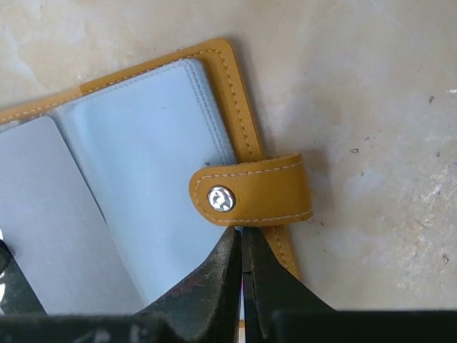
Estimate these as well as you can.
<question>How far off are the gripper fingertips from the card holder at pixel [267, 208] (meters)? Round it.</question>
<answer>roughly 0.02 metres</answer>
<question>Is the pointing axis of your fingers within 0.03 metres of the shiny metal snap? Reply YES or NO.</question>
<answer>YES</answer>
